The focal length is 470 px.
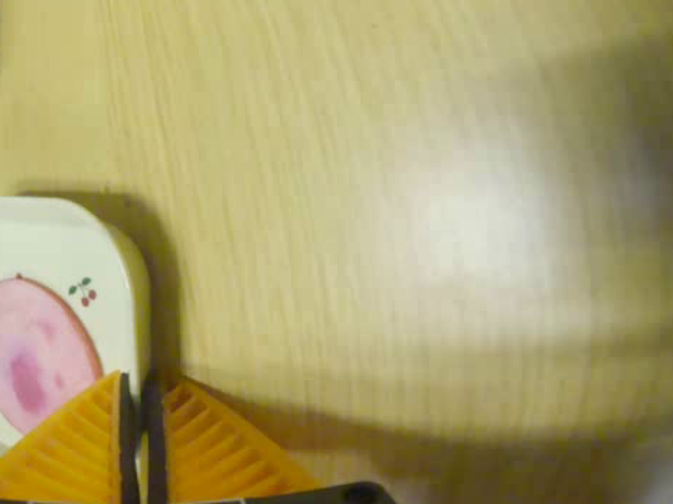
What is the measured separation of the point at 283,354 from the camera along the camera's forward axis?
0.117 meters

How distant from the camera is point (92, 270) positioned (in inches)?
5.76

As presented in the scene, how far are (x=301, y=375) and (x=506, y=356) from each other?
0.169 feet

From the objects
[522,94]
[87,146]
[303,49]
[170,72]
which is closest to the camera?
[522,94]

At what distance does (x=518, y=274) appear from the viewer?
0.089m

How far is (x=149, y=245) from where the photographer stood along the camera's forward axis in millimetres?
137

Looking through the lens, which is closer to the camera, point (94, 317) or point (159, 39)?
point (159, 39)

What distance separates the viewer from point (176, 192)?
0.129 m

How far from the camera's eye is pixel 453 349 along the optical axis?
0.318 feet

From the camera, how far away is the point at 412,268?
0.326 feet

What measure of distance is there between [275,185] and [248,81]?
32mm

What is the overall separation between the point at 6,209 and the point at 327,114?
134 mm

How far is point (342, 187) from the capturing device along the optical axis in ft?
0.344

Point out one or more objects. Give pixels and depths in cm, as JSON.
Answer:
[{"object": "white square plate", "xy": [22, 242], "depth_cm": 16.3}, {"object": "wooden table", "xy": [389, 98], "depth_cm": 9.6}]

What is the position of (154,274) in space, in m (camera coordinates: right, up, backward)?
(-0.056, -0.009, -0.137)

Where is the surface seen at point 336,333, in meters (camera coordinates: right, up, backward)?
(0.001, -0.021, -0.110)

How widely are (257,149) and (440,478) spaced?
4.10 inches

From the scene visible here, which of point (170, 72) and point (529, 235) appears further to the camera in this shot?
point (170, 72)
